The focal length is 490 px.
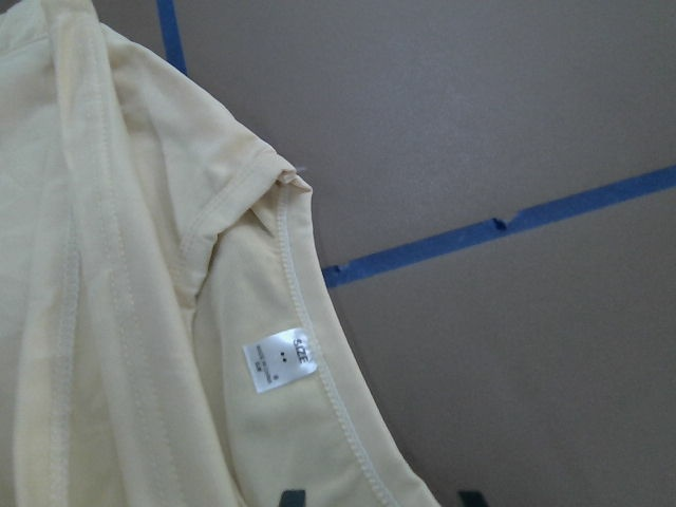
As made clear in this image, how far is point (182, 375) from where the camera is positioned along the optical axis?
0.622 ft

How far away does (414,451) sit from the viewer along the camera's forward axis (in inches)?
7.23

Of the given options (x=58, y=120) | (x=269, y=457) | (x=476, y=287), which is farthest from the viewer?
(x=58, y=120)

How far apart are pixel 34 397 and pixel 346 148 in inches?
6.80

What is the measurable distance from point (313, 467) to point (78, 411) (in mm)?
96

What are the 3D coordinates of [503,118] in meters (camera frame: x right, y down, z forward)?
(0.081, -0.065, 0.240)

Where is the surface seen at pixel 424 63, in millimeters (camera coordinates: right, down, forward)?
(45, -99, 258)

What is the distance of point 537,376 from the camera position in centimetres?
19.2

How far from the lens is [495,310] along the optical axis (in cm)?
20.3

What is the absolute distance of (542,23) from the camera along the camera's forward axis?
261mm

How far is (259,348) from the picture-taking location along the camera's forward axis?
19.2 cm

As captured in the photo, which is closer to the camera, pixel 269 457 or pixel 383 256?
pixel 269 457

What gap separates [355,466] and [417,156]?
141 millimetres

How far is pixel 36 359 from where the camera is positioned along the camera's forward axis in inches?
7.79

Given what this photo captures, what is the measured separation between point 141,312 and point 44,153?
4.42 inches

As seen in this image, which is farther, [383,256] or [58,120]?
[58,120]

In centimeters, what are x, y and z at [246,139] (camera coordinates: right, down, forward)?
(-4.4, -5.3, 23.1)

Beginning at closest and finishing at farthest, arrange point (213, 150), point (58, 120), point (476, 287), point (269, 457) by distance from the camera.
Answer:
point (269, 457), point (476, 287), point (213, 150), point (58, 120)

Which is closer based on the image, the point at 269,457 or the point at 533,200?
the point at 269,457

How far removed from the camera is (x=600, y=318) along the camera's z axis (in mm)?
200

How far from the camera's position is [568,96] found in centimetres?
24.2

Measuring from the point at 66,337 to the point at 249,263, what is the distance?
82 millimetres

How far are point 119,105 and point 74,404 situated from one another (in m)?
0.145
